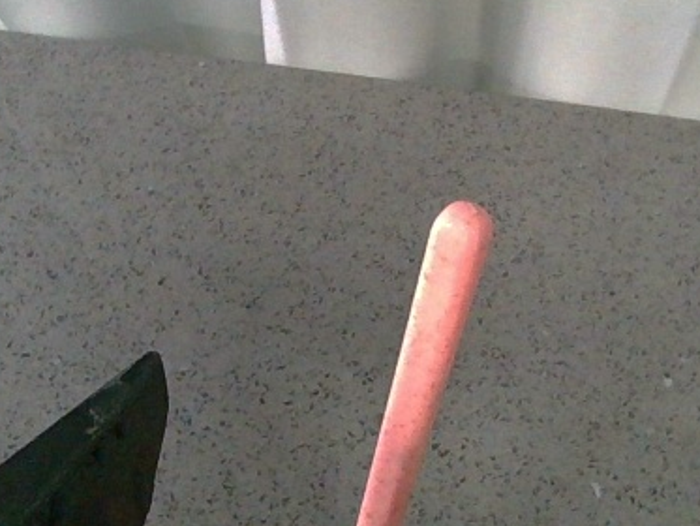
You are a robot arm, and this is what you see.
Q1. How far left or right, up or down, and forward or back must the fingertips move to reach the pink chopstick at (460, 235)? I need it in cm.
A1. 0.0 cm right, 1.8 cm up and 0.7 cm forward to reach the pink chopstick.

